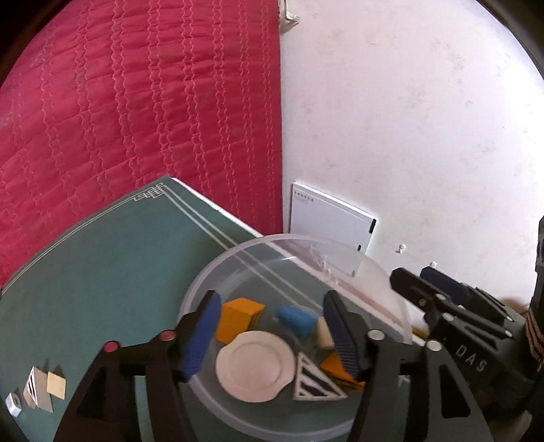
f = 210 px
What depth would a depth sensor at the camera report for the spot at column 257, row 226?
96 centimetres

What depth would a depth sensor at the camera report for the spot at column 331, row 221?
87 centimetres

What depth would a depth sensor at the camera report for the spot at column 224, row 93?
53 centimetres

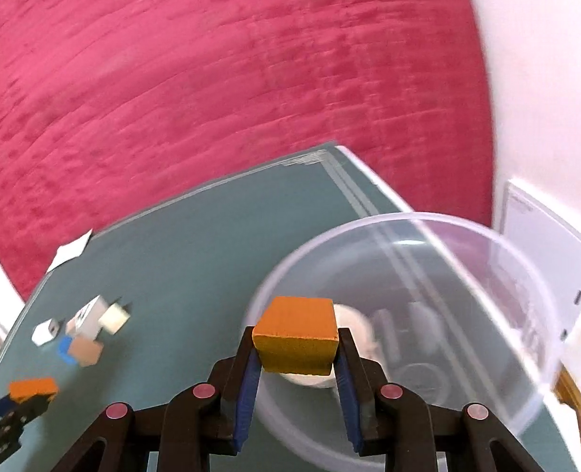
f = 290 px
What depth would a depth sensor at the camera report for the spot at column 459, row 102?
63 centimetres

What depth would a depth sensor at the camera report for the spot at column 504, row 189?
74 centimetres

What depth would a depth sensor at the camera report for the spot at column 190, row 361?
23 centimetres

